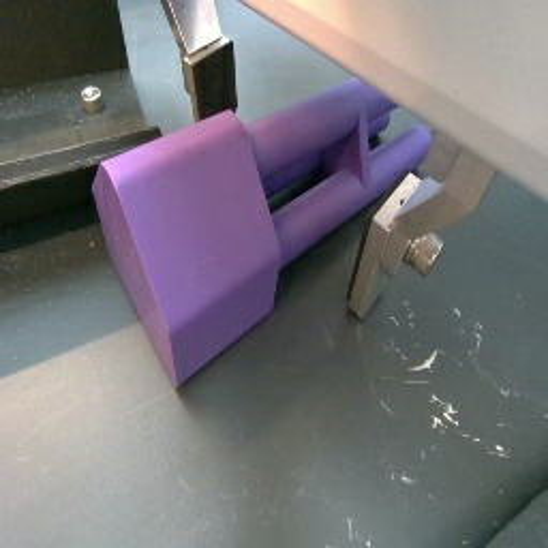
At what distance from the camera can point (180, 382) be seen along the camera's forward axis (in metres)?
0.11

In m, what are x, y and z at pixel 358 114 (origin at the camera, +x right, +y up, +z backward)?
(0.036, 0.047, -0.132)

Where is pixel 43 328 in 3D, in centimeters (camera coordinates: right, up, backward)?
(-7.9, -1.5, -11.7)

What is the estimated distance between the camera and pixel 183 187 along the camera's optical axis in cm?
9.0

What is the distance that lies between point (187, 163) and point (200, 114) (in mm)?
64

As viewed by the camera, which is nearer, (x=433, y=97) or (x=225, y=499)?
(x=433, y=97)

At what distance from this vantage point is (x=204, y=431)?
0.344 ft

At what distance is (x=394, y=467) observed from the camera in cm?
10.4

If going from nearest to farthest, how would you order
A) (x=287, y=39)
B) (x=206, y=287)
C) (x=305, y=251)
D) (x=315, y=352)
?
(x=206, y=287), (x=315, y=352), (x=305, y=251), (x=287, y=39)

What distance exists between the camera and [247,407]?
0.11 m

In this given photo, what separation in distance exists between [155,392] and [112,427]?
0.01 metres

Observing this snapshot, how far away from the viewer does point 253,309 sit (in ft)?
0.38

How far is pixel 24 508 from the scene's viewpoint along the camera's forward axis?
9.1 cm

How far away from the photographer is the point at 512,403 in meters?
0.12

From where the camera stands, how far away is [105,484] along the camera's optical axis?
96 mm

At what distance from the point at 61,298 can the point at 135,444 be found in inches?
2.12

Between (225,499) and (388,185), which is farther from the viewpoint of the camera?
(388,185)

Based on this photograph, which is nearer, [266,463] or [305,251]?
[266,463]

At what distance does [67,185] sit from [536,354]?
7.21 inches

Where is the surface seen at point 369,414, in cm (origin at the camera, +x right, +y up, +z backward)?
(3.4, -3.5, -11.1)

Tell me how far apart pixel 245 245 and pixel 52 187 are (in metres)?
0.07

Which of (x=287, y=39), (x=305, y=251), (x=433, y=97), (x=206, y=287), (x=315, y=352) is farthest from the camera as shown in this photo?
(x=287, y=39)
